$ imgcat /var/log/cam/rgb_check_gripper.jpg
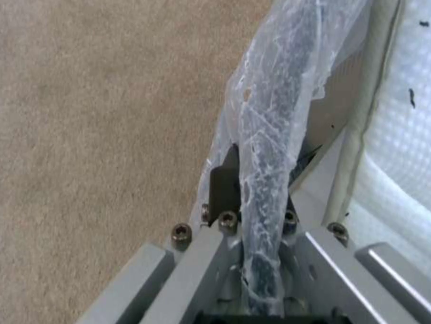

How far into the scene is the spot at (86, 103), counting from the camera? It's roughly 39.0cm from the lens.
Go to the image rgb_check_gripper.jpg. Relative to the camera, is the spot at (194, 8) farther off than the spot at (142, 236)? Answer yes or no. Yes.
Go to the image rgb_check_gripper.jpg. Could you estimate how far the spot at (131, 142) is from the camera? Roughly 37.7cm from the viewpoint.
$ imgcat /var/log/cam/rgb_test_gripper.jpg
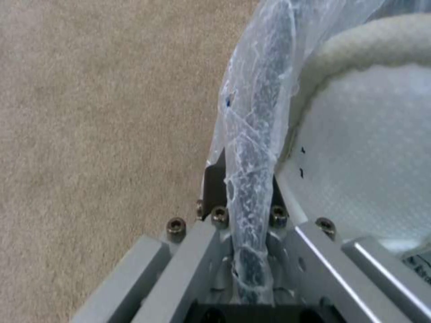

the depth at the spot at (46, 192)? Somewhere near 34.5cm.
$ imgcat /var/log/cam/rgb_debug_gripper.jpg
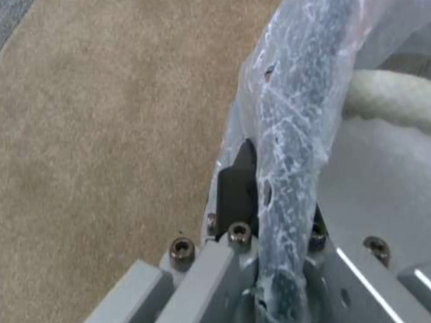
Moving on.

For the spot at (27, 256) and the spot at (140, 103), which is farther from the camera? The farther one is the spot at (140, 103).
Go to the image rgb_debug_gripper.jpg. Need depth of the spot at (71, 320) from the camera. Depth: 38.1cm.
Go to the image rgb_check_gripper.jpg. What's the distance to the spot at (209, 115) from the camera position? I'd estimate 39.0cm.
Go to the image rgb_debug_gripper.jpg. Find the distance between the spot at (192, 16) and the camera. Looks like 56.6cm.
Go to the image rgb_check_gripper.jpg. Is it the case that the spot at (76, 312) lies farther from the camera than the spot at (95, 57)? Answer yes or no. No.
